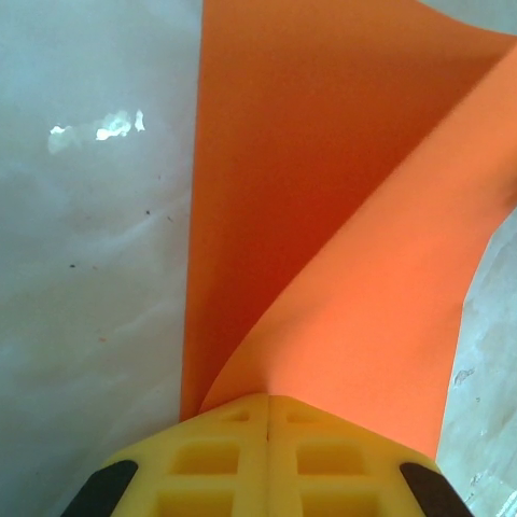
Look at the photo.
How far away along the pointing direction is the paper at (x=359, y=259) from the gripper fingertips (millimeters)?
20 mm.
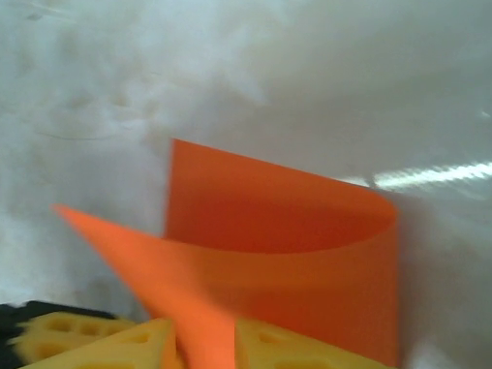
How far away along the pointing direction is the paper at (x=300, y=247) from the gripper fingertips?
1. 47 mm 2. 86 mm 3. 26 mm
3. 26 mm
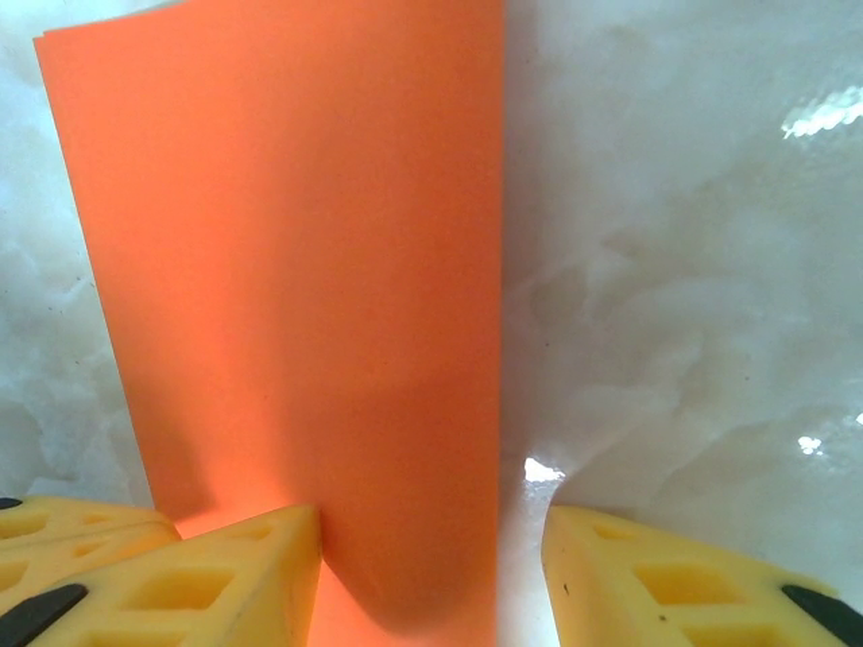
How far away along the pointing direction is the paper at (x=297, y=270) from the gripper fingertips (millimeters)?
16 mm.
